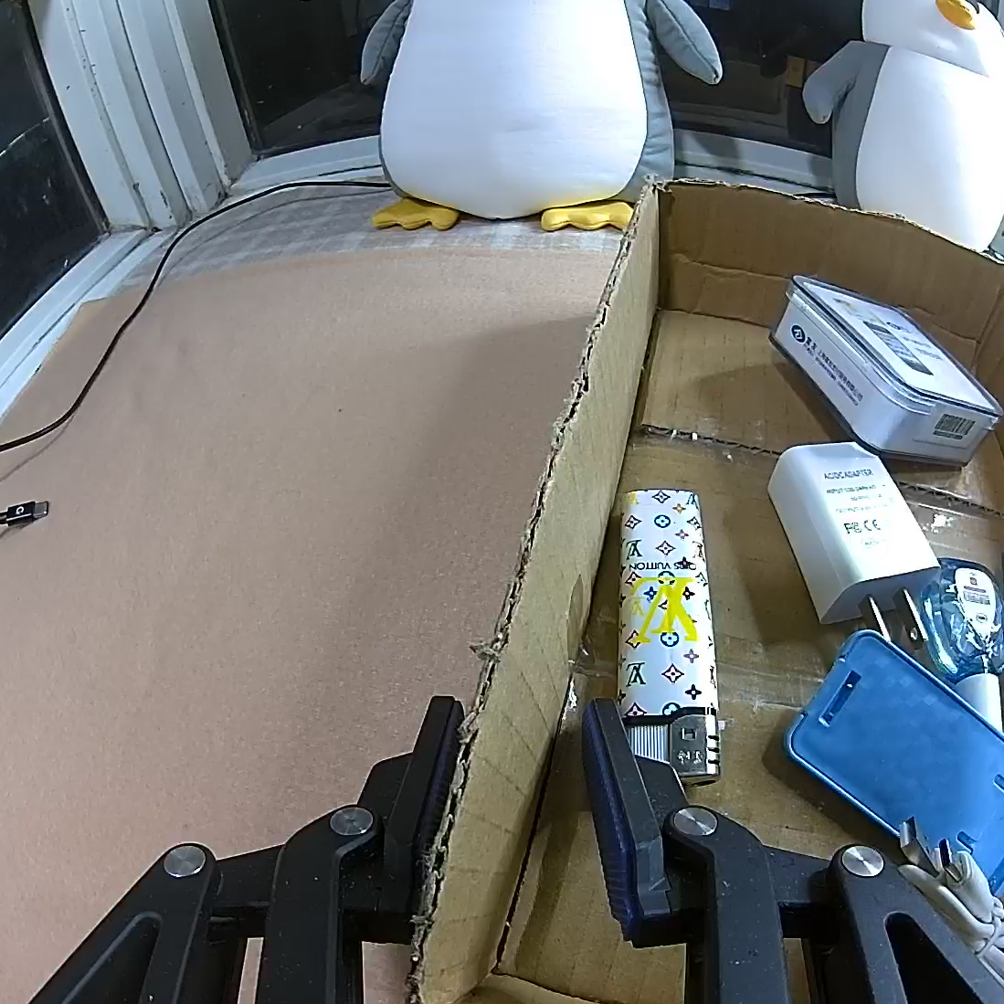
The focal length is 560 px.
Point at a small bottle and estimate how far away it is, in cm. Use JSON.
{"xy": [964, 612], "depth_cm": 11.9}
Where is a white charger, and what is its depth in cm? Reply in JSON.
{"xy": [857, 542], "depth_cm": 12.6}
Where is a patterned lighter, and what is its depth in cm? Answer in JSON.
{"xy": [669, 658], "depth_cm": 12.5}
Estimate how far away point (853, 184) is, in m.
0.251
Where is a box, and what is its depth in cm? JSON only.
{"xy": [893, 385], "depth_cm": 12.8}
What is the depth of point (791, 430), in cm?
17.5
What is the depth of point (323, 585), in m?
0.163
